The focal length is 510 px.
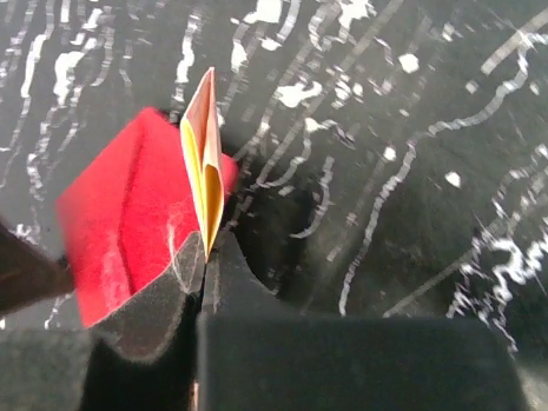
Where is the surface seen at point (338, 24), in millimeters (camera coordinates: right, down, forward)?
(28, -78, 220)

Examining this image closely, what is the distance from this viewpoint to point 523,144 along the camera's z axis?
0.577 feet

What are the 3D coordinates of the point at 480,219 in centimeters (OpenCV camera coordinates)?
(7.2, 0.5, 18.4)

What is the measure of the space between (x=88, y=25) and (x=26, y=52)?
0.090 metres

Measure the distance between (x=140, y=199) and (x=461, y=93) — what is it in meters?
0.181

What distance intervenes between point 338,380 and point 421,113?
0.588ft

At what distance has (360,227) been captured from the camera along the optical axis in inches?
8.37

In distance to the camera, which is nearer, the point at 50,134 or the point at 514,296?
the point at 514,296

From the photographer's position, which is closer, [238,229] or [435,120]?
[435,120]

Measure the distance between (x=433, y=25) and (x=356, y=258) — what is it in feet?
0.314

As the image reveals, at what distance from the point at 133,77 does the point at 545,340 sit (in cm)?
25.2

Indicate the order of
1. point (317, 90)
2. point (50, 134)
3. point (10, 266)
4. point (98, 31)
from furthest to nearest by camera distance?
point (50, 134)
point (98, 31)
point (10, 266)
point (317, 90)

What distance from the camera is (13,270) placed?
296mm

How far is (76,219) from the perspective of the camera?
0.335 metres

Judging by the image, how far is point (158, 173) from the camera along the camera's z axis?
0.282 m

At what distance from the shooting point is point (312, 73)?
227 millimetres

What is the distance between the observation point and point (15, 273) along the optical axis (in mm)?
298

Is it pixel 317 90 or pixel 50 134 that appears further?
pixel 50 134

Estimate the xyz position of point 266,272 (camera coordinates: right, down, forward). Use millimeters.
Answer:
(-4, 31, 241)

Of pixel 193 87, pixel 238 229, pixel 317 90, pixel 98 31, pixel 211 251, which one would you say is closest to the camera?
pixel 211 251

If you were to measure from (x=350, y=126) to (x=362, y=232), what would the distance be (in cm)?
4.4

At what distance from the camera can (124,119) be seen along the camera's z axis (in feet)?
1.022

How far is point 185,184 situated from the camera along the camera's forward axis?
0.881ft
